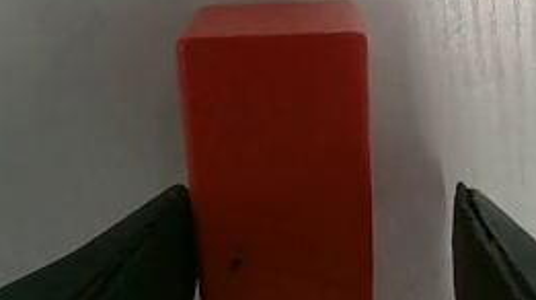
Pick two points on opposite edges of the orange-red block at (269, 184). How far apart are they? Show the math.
Real size: about 2.9 cm
Endpoints: (190, 188), (371, 180)
Size in pixels = sqrt((371 - 190)^2 + (188 - 180)^2) = 181 px
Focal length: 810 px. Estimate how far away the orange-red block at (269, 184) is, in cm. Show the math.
Depth = focal length * real size / size in pixels = 810 * 2.9 / 181 = 13.0 cm
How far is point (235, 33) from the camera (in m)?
0.126
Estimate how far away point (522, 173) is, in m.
0.165
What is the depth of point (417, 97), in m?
0.158
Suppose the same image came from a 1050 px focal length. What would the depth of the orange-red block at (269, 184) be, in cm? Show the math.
Depth = focal length * real size / size in pixels = 1050 * 2.9 / 181 = 16.8 cm
